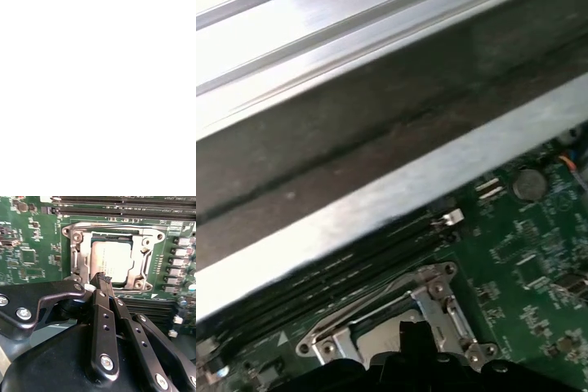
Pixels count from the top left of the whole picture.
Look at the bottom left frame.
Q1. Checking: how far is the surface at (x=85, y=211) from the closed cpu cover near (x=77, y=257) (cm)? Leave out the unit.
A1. 4.6

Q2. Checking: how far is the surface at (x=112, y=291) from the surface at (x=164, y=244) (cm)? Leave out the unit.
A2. 7.8

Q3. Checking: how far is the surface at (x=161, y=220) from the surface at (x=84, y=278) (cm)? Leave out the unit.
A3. 9.5

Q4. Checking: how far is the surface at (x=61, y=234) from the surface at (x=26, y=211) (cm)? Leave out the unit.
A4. 4.1

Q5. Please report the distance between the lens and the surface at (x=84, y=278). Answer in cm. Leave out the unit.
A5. 18.1

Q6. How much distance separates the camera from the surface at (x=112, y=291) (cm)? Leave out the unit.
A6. 14.1

